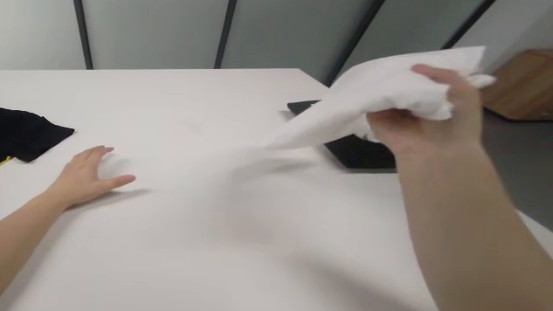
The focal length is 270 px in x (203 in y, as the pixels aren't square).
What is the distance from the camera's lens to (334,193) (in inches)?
21.44

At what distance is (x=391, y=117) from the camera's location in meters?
0.367

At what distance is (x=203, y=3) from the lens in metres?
1.668

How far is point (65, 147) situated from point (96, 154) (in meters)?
0.134

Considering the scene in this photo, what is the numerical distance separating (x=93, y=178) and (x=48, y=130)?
246 mm

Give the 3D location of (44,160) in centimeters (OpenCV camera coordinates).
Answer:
(-42.0, 2.2, 40.3)

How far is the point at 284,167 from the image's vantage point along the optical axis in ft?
1.903

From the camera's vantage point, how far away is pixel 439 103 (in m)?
0.293

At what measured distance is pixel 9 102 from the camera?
1.578 ft

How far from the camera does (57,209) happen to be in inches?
12.40

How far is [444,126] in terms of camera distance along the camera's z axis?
33.4cm

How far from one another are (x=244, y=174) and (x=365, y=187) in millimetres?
200

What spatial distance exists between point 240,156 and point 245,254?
26.1 centimetres

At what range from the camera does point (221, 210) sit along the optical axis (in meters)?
0.437

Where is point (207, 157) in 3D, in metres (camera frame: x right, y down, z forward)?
(-0.132, 0.008, 0.556)

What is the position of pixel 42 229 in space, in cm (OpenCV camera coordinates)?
(-29.8, 14.1, 29.0)
